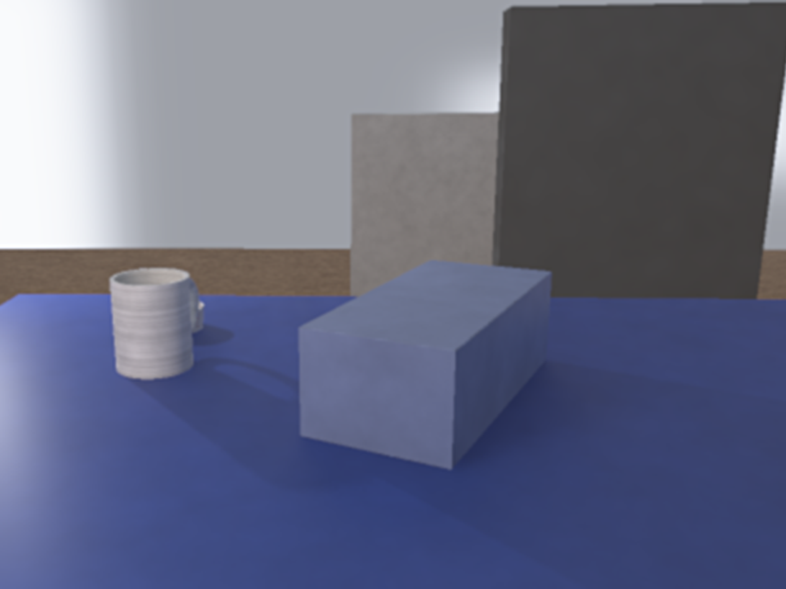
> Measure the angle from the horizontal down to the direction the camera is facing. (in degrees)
14°
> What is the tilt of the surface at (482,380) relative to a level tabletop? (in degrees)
90°
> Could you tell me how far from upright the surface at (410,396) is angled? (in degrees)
0°
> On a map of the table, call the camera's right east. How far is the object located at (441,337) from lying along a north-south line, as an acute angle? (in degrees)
24°
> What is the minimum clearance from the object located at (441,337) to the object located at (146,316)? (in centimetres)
16 cm
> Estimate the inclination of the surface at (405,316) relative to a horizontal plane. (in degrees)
0°
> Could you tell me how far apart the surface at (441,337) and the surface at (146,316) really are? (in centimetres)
28 cm
